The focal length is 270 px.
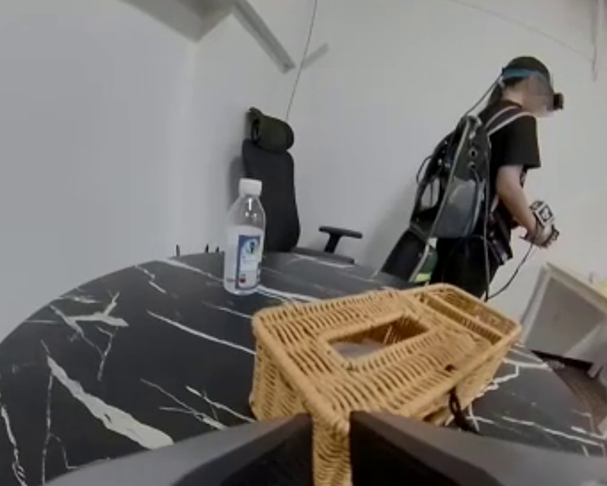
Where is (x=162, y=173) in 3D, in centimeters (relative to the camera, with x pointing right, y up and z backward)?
(-47.3, 24.4, -85.4)

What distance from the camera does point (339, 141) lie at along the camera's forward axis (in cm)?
150.8

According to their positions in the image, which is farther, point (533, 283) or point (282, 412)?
point (533, 283)

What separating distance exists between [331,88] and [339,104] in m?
0.103

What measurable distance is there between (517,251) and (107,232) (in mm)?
1958

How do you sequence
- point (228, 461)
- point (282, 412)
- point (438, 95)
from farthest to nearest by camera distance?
point (438, 95) → point (282, 412) → point (228, 461)

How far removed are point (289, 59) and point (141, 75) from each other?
862 millimetres

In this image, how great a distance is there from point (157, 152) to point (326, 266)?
658mm

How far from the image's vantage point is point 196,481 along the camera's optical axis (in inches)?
2.07

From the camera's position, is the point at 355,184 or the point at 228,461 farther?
the point at 355,184

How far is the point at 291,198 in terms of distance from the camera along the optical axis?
1.385 m

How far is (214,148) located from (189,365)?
868 millimetres

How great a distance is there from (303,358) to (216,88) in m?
0.978

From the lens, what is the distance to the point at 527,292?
1370 mm

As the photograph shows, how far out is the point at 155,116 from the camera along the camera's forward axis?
2.484ft

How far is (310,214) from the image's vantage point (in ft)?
5.384

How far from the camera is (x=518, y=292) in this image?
1.382 m

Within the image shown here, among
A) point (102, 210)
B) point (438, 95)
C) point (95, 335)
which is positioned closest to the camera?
point (95, 335)

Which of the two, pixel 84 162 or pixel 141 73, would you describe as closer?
pixel 84 162

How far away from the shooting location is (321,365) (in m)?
0.152

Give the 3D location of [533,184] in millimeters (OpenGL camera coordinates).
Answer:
(1367, 401, -1305)

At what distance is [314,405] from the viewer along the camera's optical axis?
0.124m

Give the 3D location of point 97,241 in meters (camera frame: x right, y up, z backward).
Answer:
(-0.559, 0.020, -0.632)
